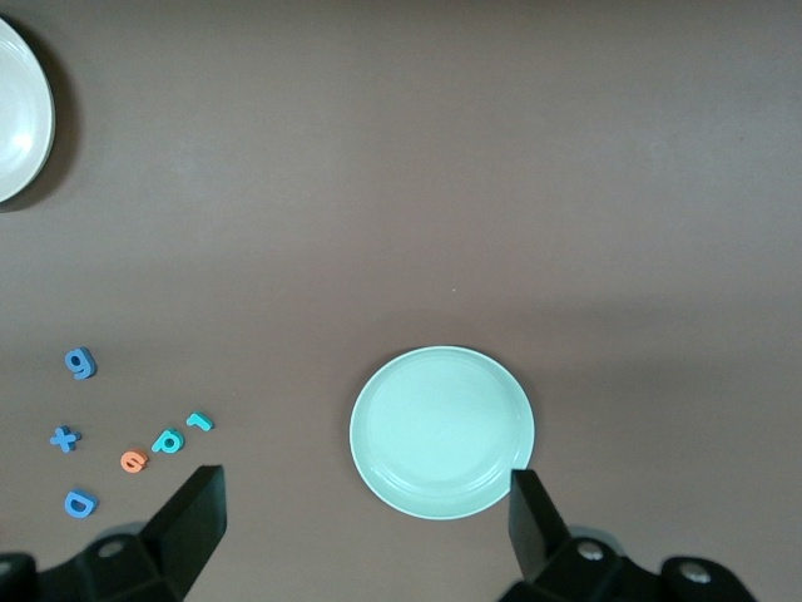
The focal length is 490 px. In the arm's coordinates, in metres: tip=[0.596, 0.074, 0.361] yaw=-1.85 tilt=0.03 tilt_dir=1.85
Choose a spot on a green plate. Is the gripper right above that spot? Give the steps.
Green plate: at (441, 420)
Going straight down, the gripper lands at: (398, 314)
Offset right in the image ≈ 0.046 m
Offset up in the image ≈ -0.121 m
Image right, in the arm's axes = (cos(yaw), sin(yaw)) = (cos(-1.85), sin(-1.85)) = (-0.276, -0.961)
Image up, in the arm's axes = (-sin(yaw), cos(yaw)) = (0.961, -0.276)
Move = offset right × image right + offset up × image up = 0.046 × (-0.276, -0.961) + (-0.121) × (0.961, -0.276) = (-0.129, -0.011) m
New position = tip + move = (0.596, 0.074) + (-0.129, -0.011) = (0.467, 0.063) m
Length of the move = √((-0.129)² + (-0.011)²) = 0.129 m
Lined up (within 0.02 m)? 0.129 ≥ 0.02, so no
